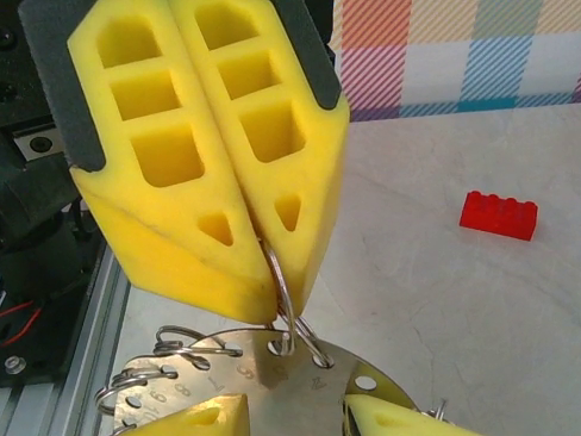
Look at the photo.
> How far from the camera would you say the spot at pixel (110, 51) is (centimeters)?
8.7 centimeters
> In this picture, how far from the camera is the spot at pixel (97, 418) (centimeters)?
30.7 centimeters
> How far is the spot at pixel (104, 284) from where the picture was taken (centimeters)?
39.8 centimeters
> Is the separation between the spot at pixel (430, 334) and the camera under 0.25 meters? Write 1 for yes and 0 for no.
0
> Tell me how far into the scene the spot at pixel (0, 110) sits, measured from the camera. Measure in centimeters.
11.7 centimeters
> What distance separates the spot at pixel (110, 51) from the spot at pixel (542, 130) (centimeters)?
60.7 centimeters
